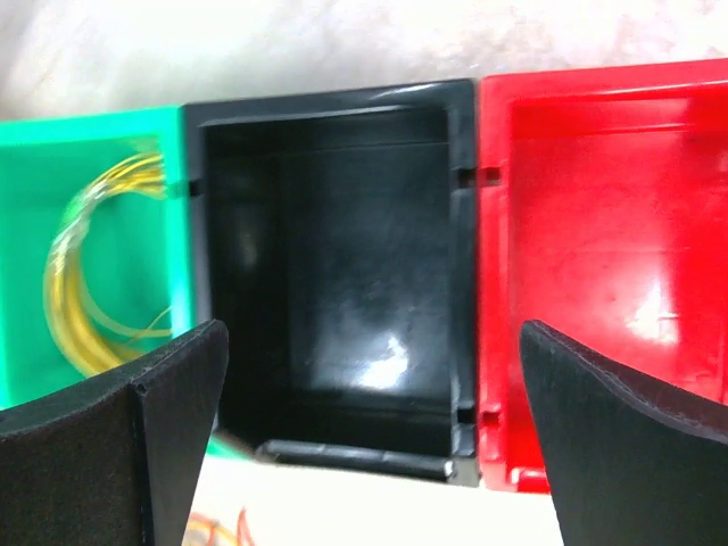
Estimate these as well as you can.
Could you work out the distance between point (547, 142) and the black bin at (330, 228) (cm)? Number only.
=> 12.0
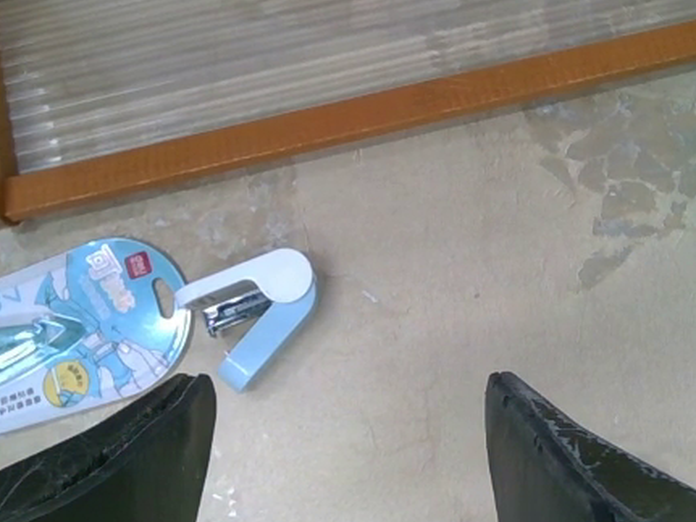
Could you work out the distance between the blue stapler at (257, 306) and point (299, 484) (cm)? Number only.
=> 8.7
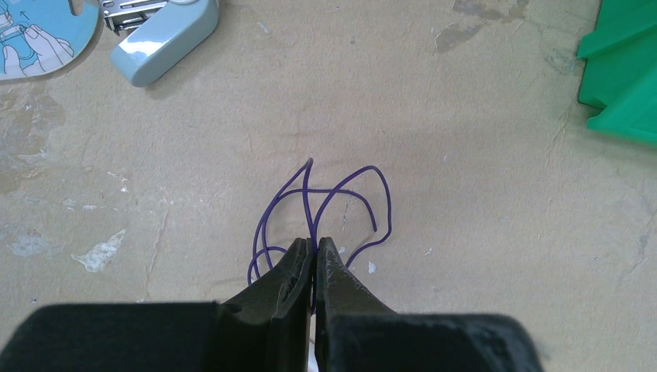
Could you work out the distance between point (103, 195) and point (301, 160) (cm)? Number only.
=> 11.3
